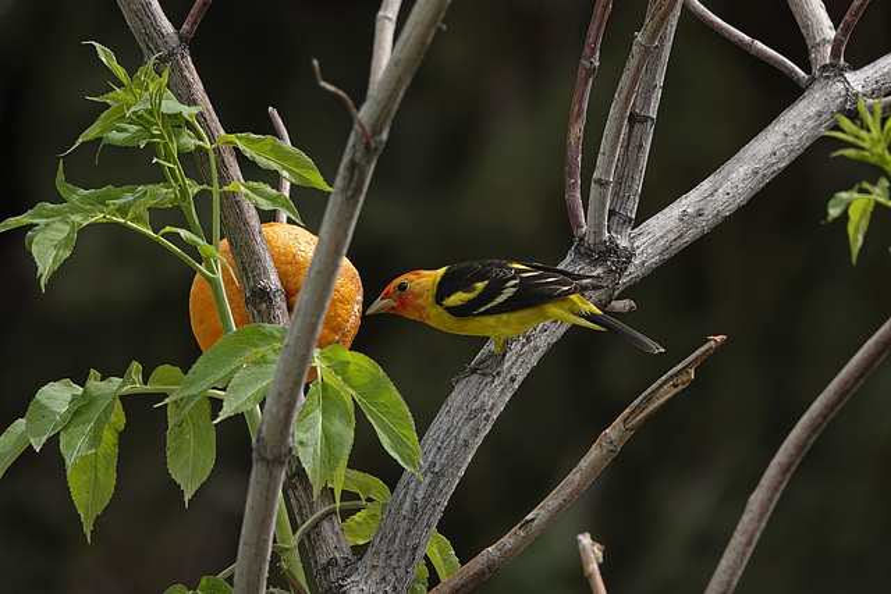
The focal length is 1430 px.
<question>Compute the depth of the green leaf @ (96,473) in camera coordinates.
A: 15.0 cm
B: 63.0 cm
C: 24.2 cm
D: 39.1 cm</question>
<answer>B: 63.0 cm</answer>
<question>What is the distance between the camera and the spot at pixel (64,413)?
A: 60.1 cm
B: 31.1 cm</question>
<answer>A: 60.1 cm</answer>
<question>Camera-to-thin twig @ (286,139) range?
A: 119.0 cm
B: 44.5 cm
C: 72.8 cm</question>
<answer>C: 72.8 cm</answer>
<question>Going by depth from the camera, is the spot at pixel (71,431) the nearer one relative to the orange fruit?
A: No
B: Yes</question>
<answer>B: Yes</answer>
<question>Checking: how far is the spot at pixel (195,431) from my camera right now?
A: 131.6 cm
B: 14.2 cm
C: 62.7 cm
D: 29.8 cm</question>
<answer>C: 62.7 cm</answer>
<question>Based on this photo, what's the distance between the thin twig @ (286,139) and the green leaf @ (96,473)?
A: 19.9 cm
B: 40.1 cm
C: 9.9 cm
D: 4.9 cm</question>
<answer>A: 19.9 cm</answer>
